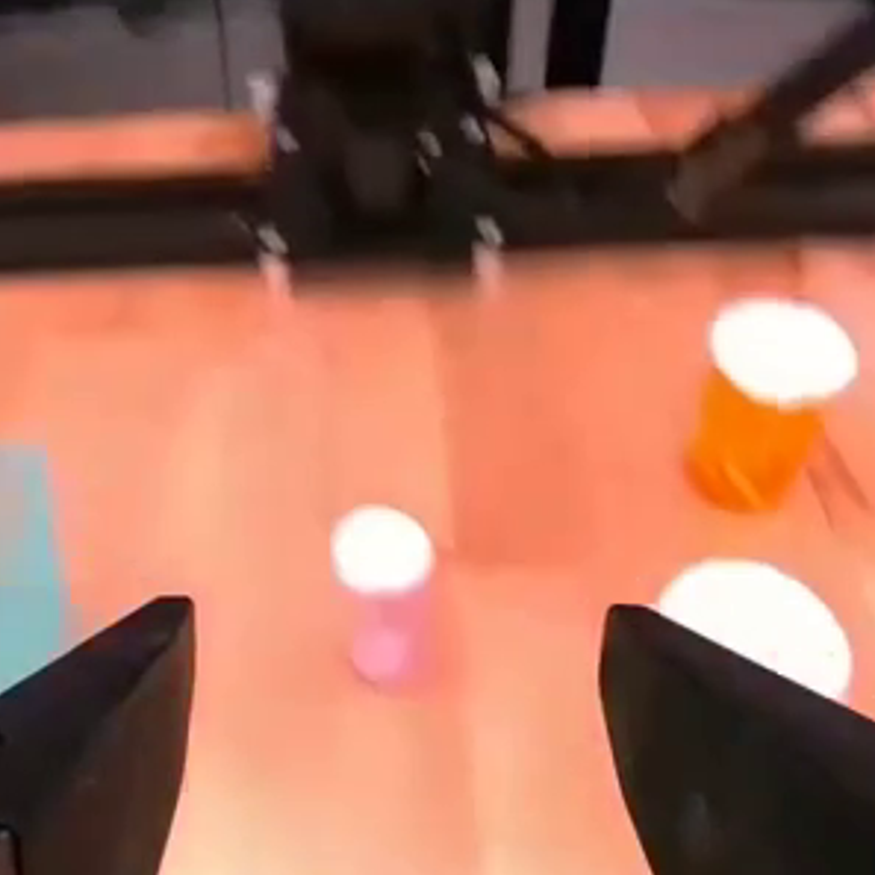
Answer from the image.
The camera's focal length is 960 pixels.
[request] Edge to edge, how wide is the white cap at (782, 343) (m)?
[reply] Just about 0.048m.
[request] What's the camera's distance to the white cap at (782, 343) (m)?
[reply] Depth: 0.331m.
